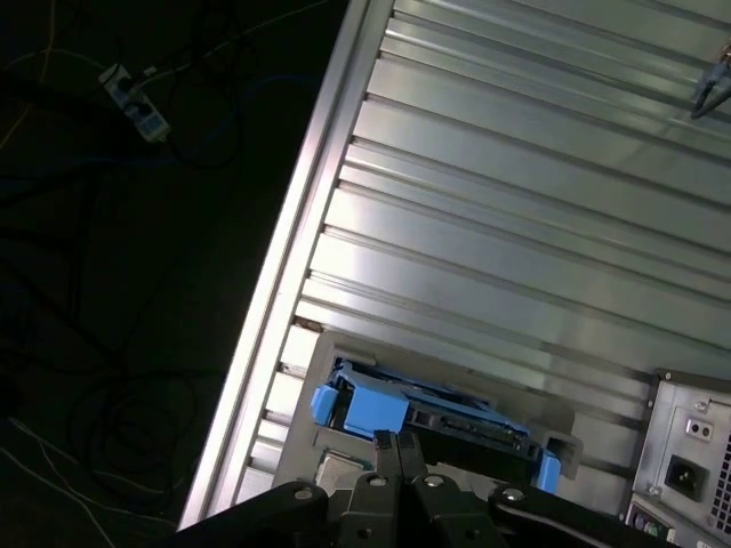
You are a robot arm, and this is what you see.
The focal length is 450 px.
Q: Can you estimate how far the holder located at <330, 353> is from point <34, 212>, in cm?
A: 120.5 cm.
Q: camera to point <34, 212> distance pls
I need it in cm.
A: 117.8 cm.
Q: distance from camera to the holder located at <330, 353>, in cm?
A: 35.2 cm.
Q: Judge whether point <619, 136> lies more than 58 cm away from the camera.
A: No.
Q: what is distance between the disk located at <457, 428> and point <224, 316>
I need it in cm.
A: 105.4 cm.
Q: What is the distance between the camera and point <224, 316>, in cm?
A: 118.3 cm.
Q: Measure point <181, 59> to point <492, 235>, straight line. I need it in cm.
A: 119.2 cm.
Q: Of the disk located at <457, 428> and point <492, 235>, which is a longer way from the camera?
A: Point <492, 235>.
